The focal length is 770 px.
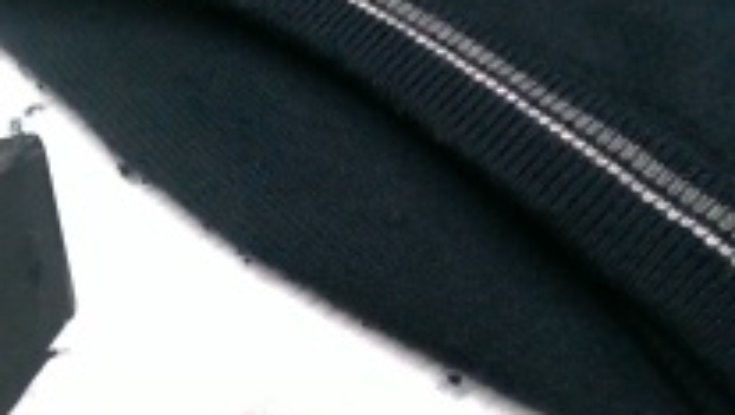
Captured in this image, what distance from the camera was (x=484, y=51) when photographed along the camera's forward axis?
14.0cm

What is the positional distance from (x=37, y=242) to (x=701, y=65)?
0.114 meters

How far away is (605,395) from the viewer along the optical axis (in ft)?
0.388

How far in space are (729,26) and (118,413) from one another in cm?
13.1

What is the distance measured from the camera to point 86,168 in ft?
0.467

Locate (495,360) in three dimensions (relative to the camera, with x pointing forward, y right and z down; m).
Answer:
(0.121, 0.020, 0.024)

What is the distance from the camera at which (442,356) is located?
0.123 m

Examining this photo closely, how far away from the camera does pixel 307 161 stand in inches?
5.48

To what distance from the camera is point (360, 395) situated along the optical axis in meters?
0.119

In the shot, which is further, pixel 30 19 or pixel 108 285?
pixel 30 19

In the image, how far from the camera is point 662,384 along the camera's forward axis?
0.390 ft

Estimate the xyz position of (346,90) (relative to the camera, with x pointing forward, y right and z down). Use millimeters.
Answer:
(147, -4, -22)

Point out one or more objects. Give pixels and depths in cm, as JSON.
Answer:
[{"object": "dark knit garment", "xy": [548, 12], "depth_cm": 14.6}]

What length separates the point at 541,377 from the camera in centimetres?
12.0

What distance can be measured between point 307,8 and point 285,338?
64 millimetres

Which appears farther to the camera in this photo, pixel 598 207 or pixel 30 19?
pixel 30 19

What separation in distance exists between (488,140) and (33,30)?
9.5 centimetres
